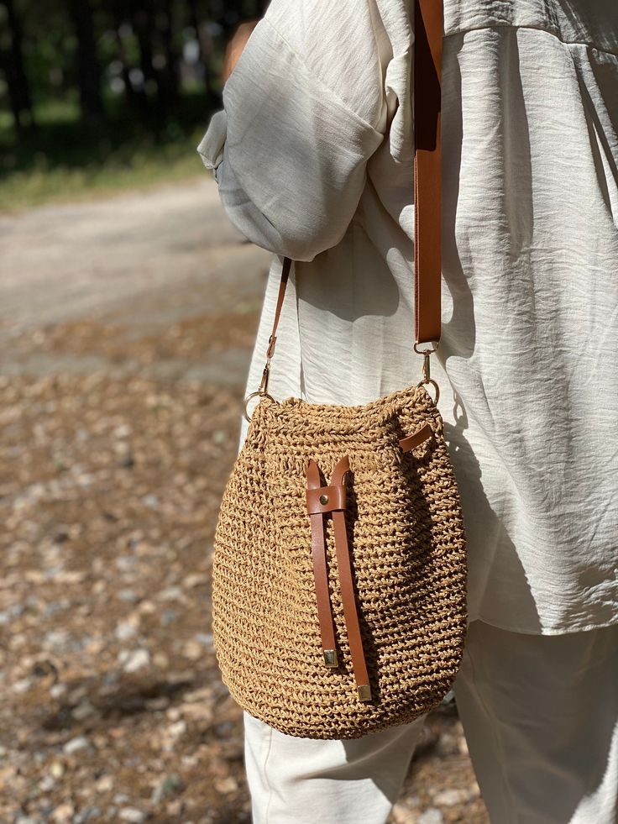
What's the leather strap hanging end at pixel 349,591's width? Roughly 0.010 m.
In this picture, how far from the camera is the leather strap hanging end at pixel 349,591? Roughly 1.177 m.
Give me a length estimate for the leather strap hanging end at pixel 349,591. Roughly 0.196 m.
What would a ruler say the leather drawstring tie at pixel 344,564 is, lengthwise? Roughly 0.194 m.
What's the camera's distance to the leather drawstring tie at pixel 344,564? Roughly 1.175 m.
